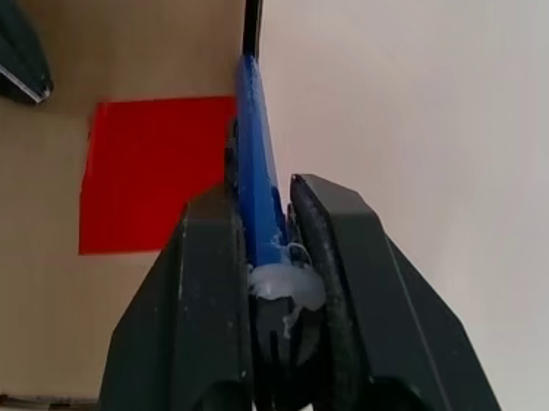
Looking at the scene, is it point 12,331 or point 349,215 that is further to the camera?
point 12,331

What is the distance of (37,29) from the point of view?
0.506 ft

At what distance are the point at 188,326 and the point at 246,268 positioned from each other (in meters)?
0.013

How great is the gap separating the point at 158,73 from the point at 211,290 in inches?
3.94

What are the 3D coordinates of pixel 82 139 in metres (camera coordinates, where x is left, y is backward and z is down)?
(0.050, -0.147, -0.017)

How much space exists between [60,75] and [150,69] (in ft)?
0.081

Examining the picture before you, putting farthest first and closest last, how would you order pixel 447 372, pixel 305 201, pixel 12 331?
1. pixel 12 331
2. pixel 305 201
3. pixel 447 372

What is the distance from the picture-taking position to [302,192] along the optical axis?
3.47 inches

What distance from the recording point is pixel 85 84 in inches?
5.94

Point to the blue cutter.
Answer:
[252, 142]

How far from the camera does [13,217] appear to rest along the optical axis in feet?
0.462

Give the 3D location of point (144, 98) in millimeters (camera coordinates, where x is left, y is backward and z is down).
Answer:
(35, -150, -28)

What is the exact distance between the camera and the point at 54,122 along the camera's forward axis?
148 millimetres

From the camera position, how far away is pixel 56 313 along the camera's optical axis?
5.36 inches

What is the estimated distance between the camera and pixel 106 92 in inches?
5.92

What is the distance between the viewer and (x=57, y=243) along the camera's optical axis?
14.0 cm

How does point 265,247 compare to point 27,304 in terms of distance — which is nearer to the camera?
point 265,247
